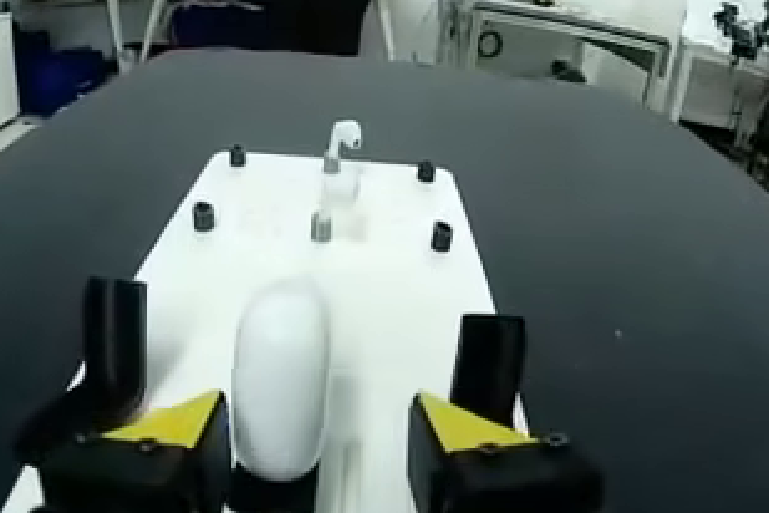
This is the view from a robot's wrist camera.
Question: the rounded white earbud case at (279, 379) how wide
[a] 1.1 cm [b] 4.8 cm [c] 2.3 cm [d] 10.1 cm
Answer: [c]

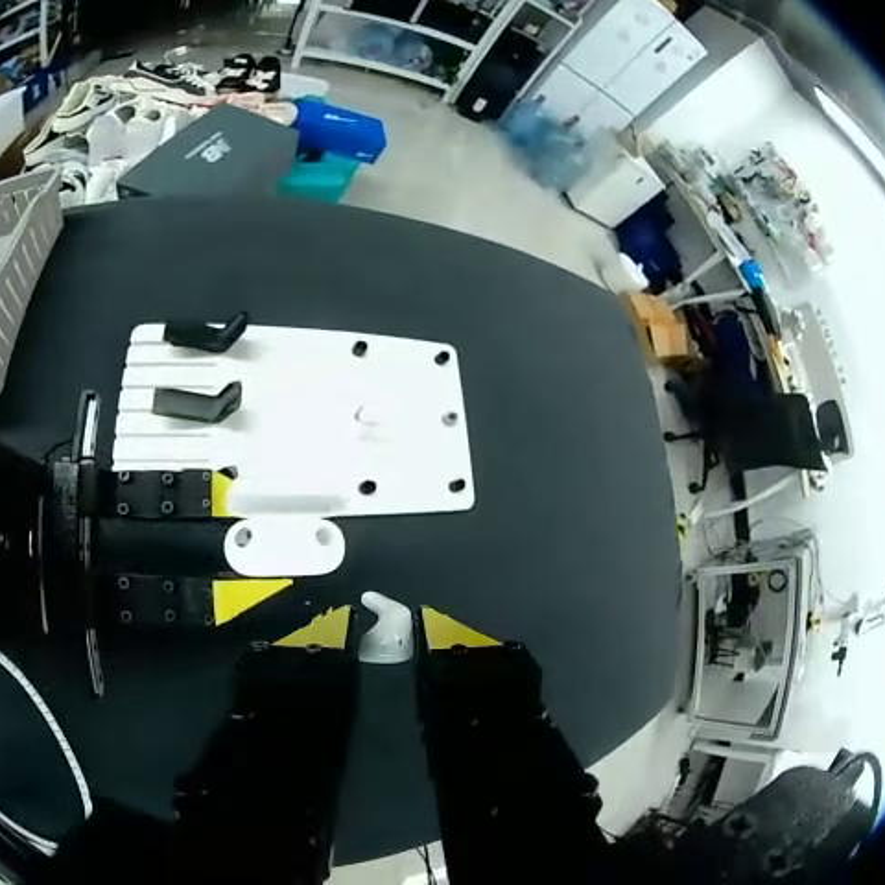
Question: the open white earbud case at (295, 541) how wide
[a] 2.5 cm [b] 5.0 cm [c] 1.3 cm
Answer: [a]

